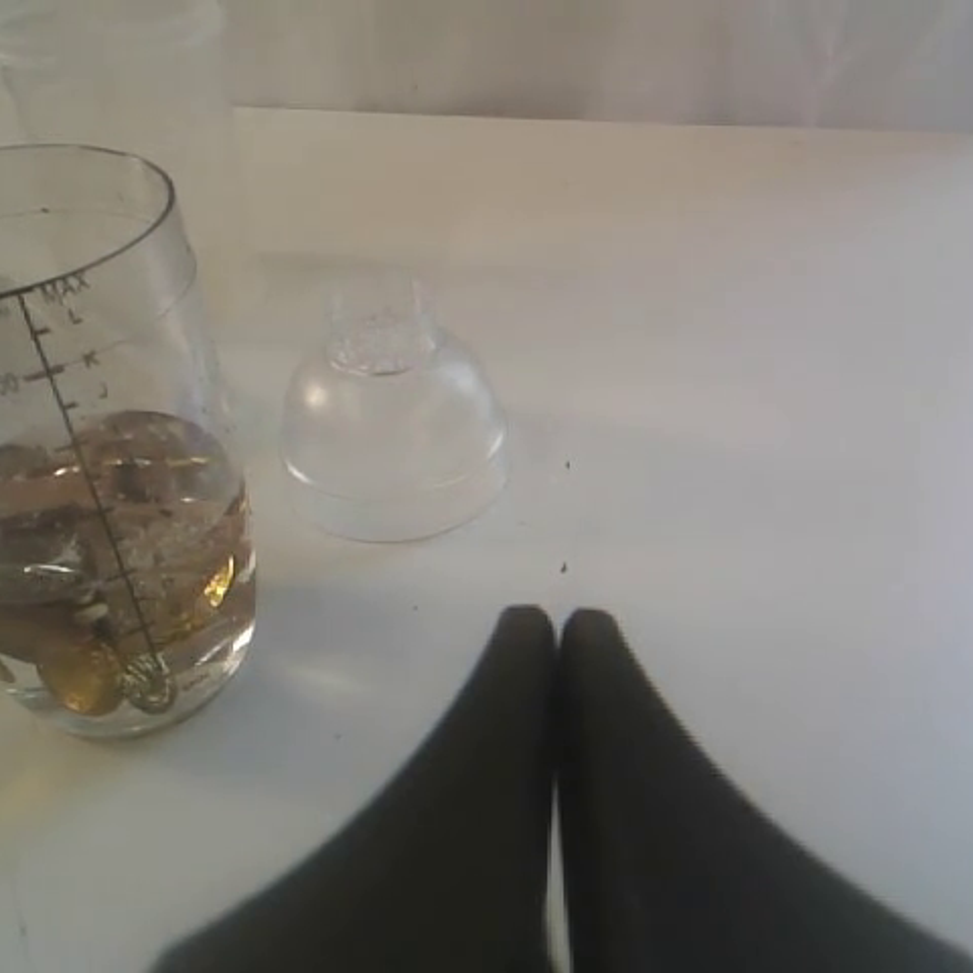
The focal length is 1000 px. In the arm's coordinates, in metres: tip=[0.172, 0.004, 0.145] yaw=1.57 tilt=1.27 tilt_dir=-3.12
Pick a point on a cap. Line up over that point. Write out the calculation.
Cap: at (396, 414)
Where the gripper would land: below the picture
Gap right in the picture ≈ -0.055 m
Gap up in the picture ≈ 0.207 m
Picture right, in the arm's axes = (cos(yaw), sin(yaw)) = (cos(1.57), sin(1.57)) = (0.001, 1.000)
Picture up, in the arm's axes = (-sin(yaw), cos(yaw)) = (-1.000, 0.001)
Move = gap right × picture right + gap up × picture up = -0.055 × (0.001, 1.000) + 0.207 × (-1.000, 0.001) = (-0.207, -0.055) m
Goal = tip + move = (0.172, 0.004) + (-0.207, -0.055) = (-0.035, -0.051) m
Length of the move = √((-0.207)² + (-0.055)²) = 0.214 m
Lined up before the move (within 0.02 m)? 0.214 ≥ 0.02, so no
